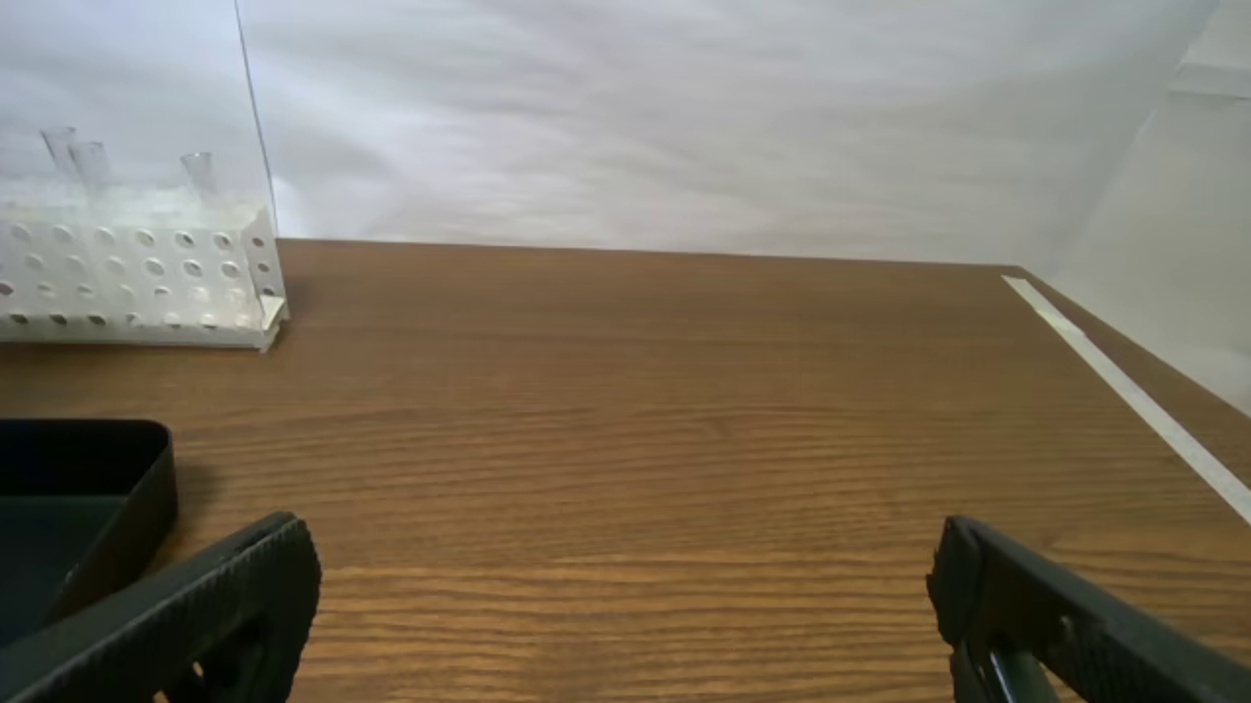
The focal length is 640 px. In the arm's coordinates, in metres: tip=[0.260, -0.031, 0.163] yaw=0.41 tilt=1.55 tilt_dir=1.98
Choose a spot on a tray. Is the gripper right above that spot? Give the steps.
Tray: pixel (88, 496)
Where the gripper would land: below the image
Gap right in the image: about -0.252 m
Gap up in the image: about 0.163 m
Image right, in the arm's axes = (cos(yaw), sin(yaw)) = (cos(0.41), sin(0.41)) = (0.917, 0.399)
Image up, in the arm's axes = (-sin(yaw), cos(yaw)) = (-0.399, 0.917)
Move = gap right * image right + gap up * image up = -0.252 * (0.917, 0.399) + 0.163 * (-0.399, 0.917) = (-0.296, 0.049) m
Target = tip + move = (0.260, -0.031) + (-0.296, 0.049) = (-0.036, 0.018) m
Distance to move = sqrt((-0.296)^2 + 0.049^2) = 0.300 m
Lined up (within 0.02 m)? 0.300 >= 0.02, so no
